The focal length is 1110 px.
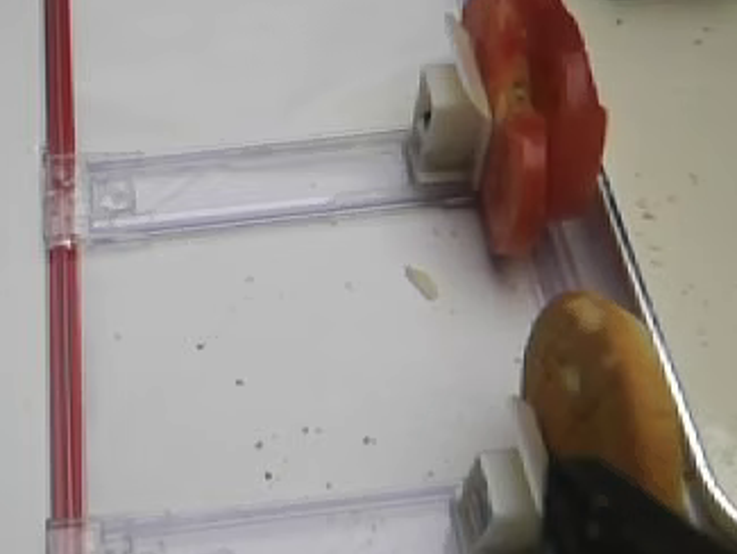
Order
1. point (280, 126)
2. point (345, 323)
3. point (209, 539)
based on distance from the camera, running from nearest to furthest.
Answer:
1. point (209, 539)
2. point (345, 323)
3. point (280, 126)

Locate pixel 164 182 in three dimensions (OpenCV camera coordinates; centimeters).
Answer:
(-7.3, -3.4, 39.3)

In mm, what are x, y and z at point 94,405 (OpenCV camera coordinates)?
(-87, 41, 346)

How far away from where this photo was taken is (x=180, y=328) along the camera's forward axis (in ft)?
1.20

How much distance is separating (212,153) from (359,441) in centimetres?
12.3

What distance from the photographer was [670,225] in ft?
1.29

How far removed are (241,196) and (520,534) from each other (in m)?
0.16

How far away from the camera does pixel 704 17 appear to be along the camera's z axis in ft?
1.47

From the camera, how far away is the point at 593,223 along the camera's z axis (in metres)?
0.39

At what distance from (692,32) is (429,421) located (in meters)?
0.19

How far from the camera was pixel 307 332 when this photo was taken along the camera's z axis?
1.205 ft

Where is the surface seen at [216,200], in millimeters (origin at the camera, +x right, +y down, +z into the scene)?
(-54, -27, 391)

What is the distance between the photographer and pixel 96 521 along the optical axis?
0.33 m

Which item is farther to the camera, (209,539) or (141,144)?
(141,144)

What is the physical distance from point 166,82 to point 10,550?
0.19 meters

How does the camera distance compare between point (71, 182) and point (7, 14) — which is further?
point (7, 14)

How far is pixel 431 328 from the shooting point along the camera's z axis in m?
0.37

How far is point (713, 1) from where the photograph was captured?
1.485ft

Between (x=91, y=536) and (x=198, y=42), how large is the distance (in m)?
0.20

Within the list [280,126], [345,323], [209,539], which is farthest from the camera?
[280,126]

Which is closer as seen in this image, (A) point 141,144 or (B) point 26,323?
(B) point 26,323

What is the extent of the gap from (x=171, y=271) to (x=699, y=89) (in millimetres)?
206

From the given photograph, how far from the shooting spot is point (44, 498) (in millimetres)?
329
